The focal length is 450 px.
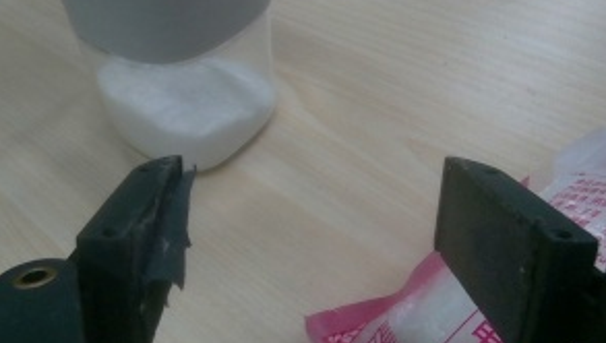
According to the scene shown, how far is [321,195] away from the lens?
210mm

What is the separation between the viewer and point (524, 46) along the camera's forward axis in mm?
284

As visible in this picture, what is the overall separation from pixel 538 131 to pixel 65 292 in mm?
238

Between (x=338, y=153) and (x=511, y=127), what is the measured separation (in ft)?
0.30

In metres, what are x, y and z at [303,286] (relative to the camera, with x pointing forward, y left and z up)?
(0.181, 0.000, -0.046)

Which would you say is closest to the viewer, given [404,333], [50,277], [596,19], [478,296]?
[50,277]

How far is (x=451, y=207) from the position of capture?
3.79 inches

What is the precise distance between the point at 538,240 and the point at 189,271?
14.4 cm

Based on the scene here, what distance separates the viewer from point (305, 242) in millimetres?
194

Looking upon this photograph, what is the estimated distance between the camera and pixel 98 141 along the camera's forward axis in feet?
0.75

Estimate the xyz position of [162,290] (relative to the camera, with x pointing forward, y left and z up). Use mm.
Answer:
(78, 25, -21)

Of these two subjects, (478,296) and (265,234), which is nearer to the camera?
(478,296)

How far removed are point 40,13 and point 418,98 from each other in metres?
0.27

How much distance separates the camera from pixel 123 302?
66 millimetres

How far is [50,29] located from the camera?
0.29 m

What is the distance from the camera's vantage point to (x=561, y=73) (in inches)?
10.55

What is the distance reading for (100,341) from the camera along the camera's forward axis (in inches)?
2.66

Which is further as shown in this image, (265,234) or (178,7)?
(265,234)

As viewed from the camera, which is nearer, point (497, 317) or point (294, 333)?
point (497, 317)

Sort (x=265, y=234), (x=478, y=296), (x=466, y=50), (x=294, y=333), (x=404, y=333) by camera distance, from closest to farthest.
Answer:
1. (x=478, y=296)
2. (x=404, y=333)
3. (x=294, y=333)
4. (x=265, y=234)
5. (x=466, y=50)

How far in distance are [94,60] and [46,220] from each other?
0.08 m

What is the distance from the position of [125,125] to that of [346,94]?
0.12 meters

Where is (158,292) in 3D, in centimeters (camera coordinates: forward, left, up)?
(7.6, 2.5, -2.1)
